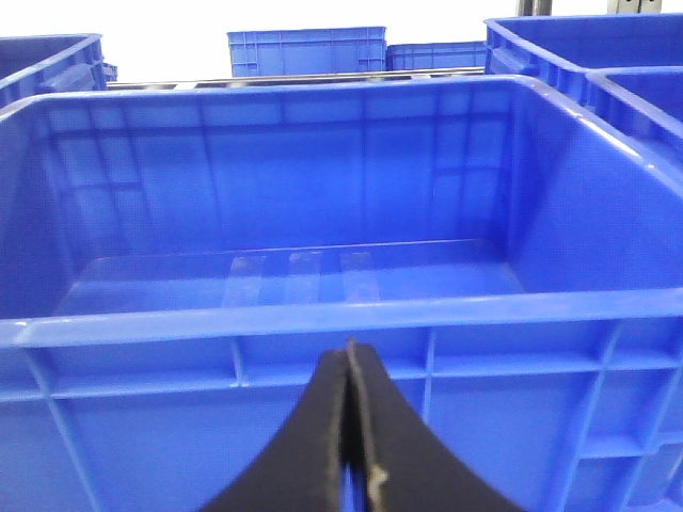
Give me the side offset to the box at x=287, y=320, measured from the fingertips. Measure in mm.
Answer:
left: 19 mm
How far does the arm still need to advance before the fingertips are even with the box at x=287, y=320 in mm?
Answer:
51 mm
